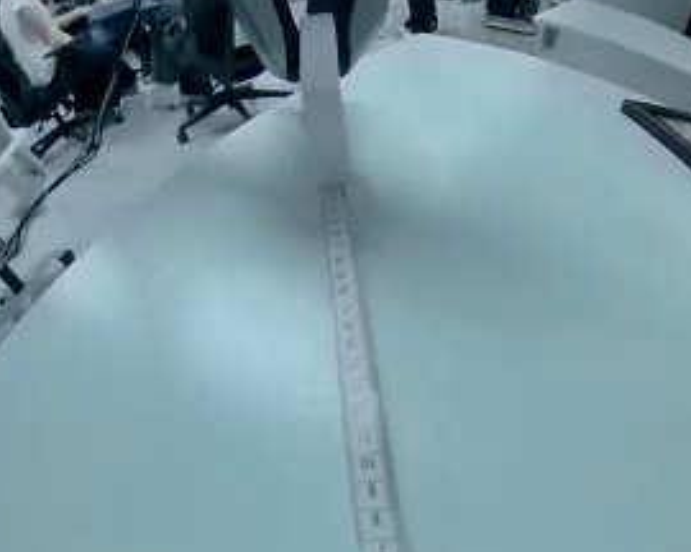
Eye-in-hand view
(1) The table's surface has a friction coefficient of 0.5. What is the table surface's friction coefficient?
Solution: 0.5
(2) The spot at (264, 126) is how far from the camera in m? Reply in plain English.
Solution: The spot at (264, 126) has a depth from the camera of 0.313m.
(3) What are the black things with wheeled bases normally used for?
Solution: sitting on
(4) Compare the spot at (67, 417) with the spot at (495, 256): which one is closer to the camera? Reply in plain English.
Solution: The spot at (67, 417) and the spot at (495, 256) differ in depth, and the closer of them is the spot at (67, 417).
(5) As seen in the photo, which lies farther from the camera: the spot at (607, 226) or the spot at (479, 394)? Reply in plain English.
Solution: Between the spot at (607, 226) and the spot at (479, 394), the greater distance from the camera belongs to the spot at (607, 226).
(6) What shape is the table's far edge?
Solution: curved
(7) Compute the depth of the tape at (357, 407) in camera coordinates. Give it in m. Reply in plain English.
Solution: The distance from the camera to the tape at (357, 407) is 0.129m.
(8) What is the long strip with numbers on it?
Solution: a measuring tape
